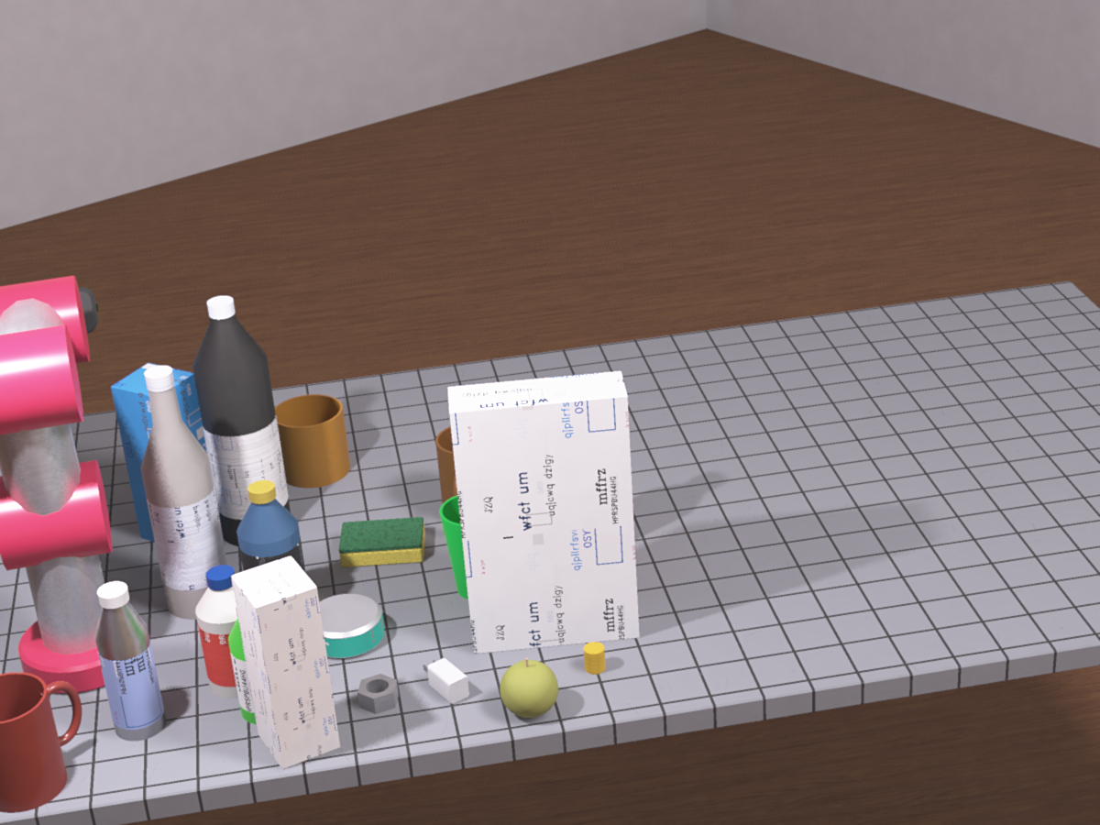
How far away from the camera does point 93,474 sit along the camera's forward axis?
1.957 metres

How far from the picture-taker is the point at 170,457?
2040 millimetres

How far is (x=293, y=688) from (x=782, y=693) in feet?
1.666

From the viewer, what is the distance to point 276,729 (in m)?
1.853

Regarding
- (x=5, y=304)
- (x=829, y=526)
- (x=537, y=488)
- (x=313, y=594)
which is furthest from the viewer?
(x=829, y=526)

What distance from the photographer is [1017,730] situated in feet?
9.533

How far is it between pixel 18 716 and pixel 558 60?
4.419 m

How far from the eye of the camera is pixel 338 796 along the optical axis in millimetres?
2869

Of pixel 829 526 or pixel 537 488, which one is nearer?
pixel 537 488

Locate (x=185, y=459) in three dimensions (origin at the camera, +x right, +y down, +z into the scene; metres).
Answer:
(-0.403, 0.052, 2.046)

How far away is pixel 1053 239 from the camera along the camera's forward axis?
457.7 centimetres

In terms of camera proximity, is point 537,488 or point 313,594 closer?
point 313,594

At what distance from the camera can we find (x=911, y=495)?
2.270 metres

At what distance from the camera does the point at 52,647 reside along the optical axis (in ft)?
6.641

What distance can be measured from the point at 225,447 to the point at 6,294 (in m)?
0.307

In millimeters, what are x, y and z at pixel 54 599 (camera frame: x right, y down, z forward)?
(-533, 202, 1988)

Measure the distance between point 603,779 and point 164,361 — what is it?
6.093 ft
